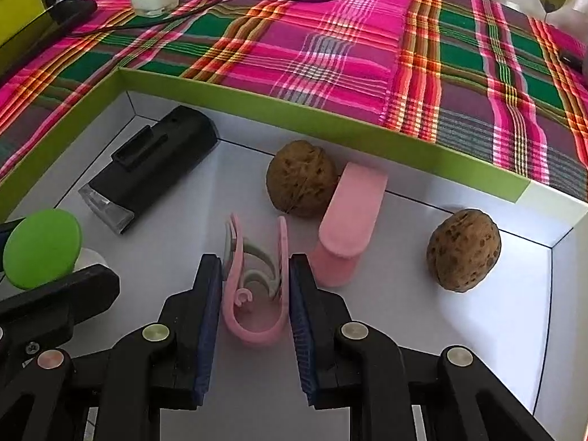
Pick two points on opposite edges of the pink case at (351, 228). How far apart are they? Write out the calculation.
Physical span ~ 1.8 cm
Endpoints: (323, 217), (371, 236)
Span in the image = sqrt((371 - 323)**2 + (236 - 217)**2) = 52 px
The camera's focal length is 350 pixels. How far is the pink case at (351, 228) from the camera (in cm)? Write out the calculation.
Distance from the camera = focal length * physical span / span in the image = 350 * 1.8 / 52 = 12.1 cm
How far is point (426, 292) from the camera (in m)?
0.118
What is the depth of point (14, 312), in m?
0.077
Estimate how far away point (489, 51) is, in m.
0.224
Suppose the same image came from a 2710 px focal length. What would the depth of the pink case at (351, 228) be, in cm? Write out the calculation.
Distance from the camera = focal length * physical span / span in the image = 2710 * 1.8 / 52 = 93.8 cm
